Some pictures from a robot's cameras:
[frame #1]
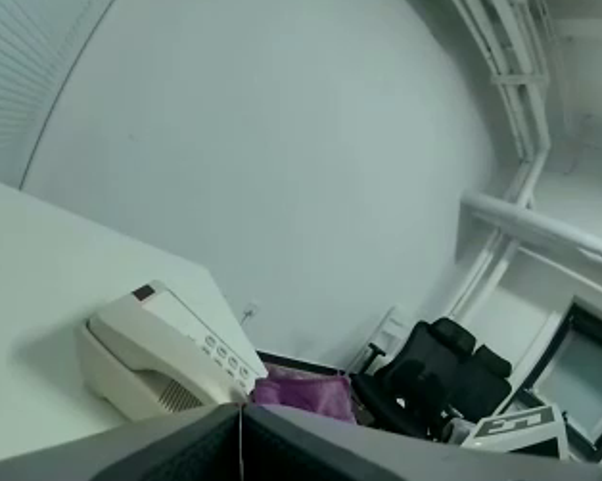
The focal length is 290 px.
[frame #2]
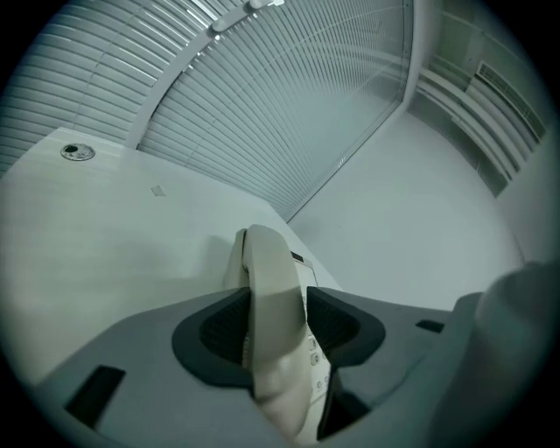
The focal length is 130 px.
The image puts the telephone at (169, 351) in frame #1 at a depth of 19.7 cm.
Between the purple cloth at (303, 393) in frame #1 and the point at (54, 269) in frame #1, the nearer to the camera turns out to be the purple cloth at (303, 393) in frame #1.
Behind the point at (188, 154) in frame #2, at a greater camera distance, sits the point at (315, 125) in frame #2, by 22.3 cm.
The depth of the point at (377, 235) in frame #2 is 101.6 cm.
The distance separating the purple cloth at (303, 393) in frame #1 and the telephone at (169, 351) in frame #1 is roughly 11.4 cm.
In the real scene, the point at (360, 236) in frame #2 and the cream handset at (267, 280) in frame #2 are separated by 118.2 cm, point to point.
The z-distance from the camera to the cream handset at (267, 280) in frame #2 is 9.9 cm.
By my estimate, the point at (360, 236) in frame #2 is 105.5 cm from the camera.
